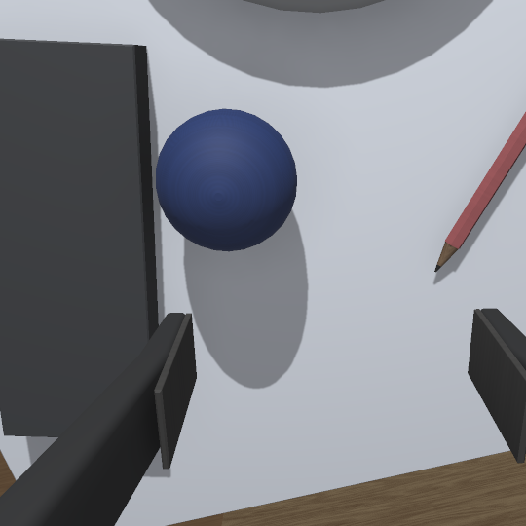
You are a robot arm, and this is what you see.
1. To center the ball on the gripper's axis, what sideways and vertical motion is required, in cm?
Just 3.8cm left and 2.4cm up.
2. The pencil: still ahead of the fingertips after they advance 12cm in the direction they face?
Yes.
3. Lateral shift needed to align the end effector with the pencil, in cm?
Maybe 10.4cm right.
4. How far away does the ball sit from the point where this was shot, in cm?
24.0cm, roughly.
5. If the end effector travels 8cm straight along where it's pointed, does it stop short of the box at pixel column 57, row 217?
Yes.
